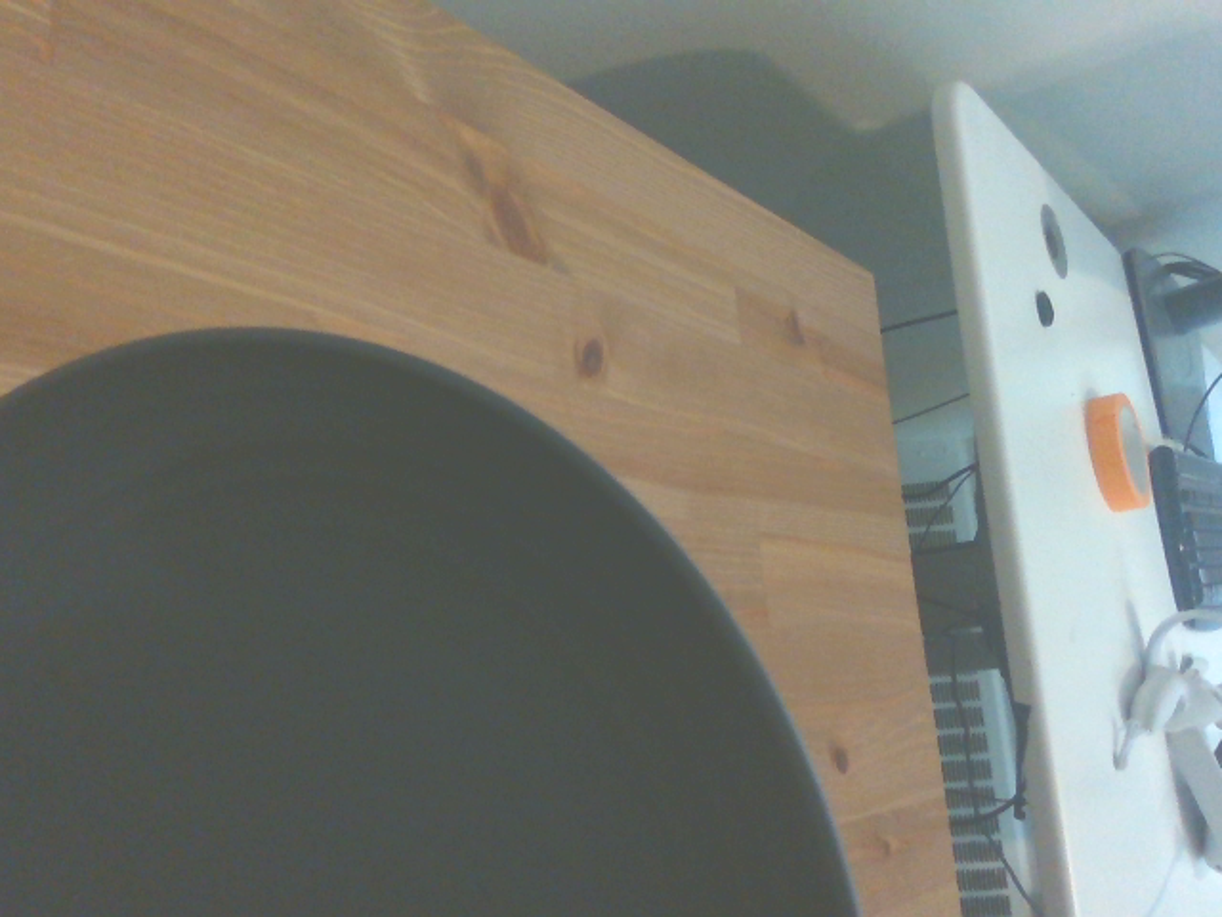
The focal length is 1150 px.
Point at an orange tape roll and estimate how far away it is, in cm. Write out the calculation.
Location: (1114, 449)
Opposite edges: (1105, 397), (1133, 508)
Span in pixels = sqrt((1133 - 1105)**2 + (508 - 397)**2) = 114 px
True span ~ 8.7 cm
Depth = focal length * true span / span in pixels = 1150 * 8.7 / 114 = 87.8 cm
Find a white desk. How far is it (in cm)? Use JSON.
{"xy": [1032, 478], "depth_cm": 75.7}
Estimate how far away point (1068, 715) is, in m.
0.724
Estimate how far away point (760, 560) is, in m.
0.518
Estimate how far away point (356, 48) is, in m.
0.379
